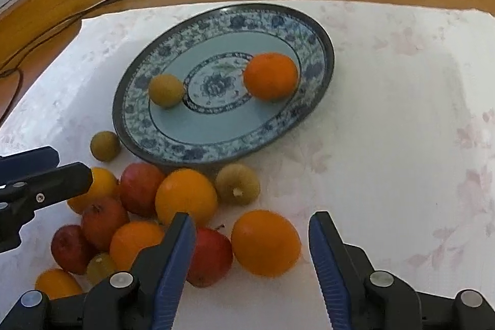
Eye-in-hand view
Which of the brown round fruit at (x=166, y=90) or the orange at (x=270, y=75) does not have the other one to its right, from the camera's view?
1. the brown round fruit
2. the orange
2
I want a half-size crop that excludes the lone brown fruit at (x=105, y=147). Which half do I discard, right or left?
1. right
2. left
2
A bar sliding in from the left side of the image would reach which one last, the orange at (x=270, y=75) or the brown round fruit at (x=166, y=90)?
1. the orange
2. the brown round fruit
1
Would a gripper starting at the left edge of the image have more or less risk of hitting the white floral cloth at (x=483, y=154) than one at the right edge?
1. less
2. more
1
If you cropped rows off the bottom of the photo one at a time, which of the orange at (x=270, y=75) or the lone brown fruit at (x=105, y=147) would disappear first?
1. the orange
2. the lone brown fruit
2
